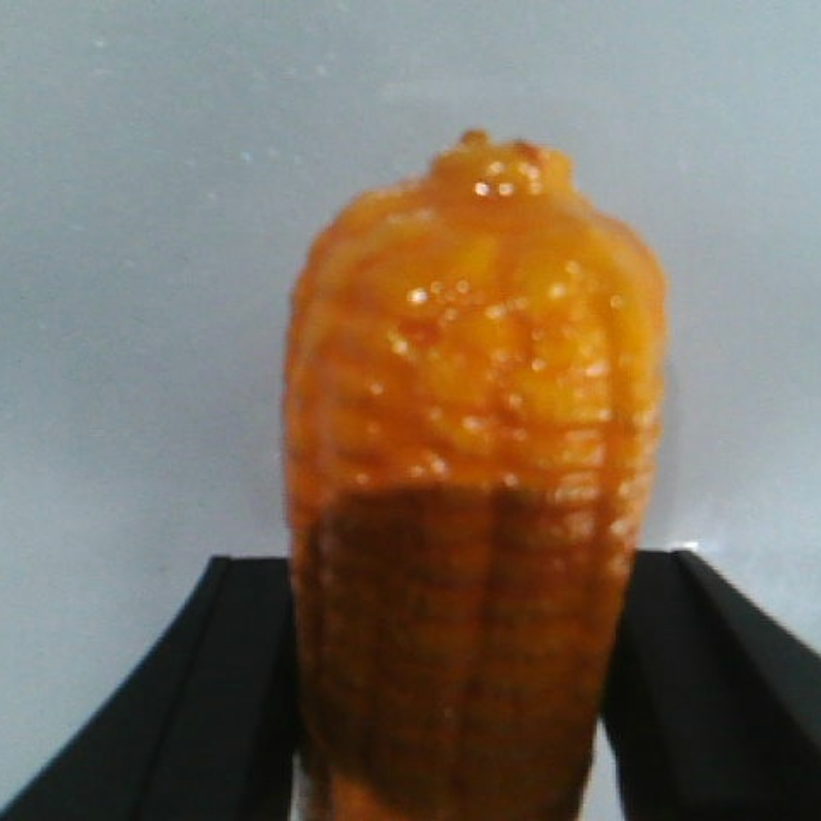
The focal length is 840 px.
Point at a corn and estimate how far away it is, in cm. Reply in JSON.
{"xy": [476, 332], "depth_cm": 7.5}
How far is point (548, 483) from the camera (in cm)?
7.6
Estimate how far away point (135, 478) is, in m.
0.140
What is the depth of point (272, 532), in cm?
14.1
